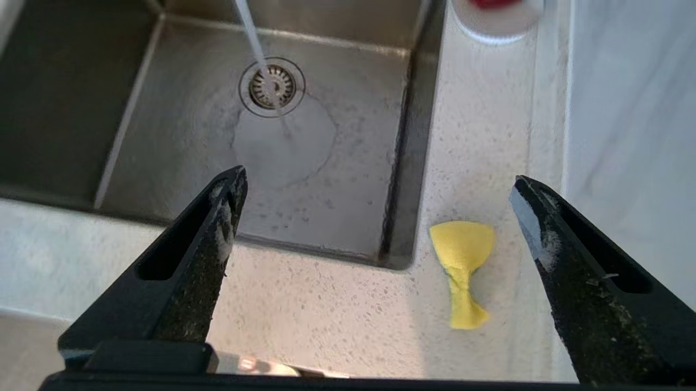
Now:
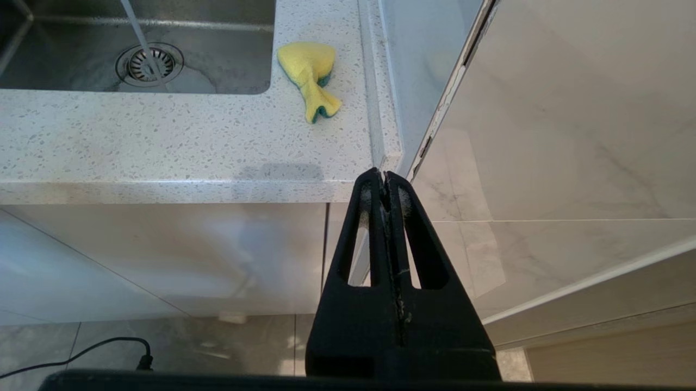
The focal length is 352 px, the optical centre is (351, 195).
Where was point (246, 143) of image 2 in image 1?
[387, 338]
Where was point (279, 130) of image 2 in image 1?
[420, 326]
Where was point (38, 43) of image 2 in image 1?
[169, 49]
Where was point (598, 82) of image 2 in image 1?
out of view
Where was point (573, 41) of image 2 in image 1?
out of view
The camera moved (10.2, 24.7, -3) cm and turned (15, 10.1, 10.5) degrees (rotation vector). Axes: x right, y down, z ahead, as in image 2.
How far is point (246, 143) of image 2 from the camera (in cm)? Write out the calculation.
Match in image 1: (387, 338)
Lens distortion: small
Without the rotation = (387, 338) rotated by (-15, -10.1, -10.5) degrees = (364, 454)
Disparity in y = 454 - 143 = 311 px
Pixels from centre = 454 - 195 = 259 px
Depth = (focal length · move down - pixels from centre · move ahead) / disparity = (352 · 24.7 - 259 · (-3)) / 311 = (8694.4 - (-777)) / 311 = 9471.4 / 311 = 30.5 cm
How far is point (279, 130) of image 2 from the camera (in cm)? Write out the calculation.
Match in image 1: (420, 326)
Lens distortion: small
Without the rotation = (420, 326) rotated by (-15, -10.1, -10.5) degrees = (396, 428)
Disparity in y = 428 - 130 = 298 px
Pixels from centre = 428 - 195 = 233 px
Depth = (focal length · move down - pixels from centre · move ahead) / disparity = (352 · 24.7 - 233 · (-3)) / 298 = (8694.4 - (-699)) / 298 = 9393.4 / 298 = 31.5 cm
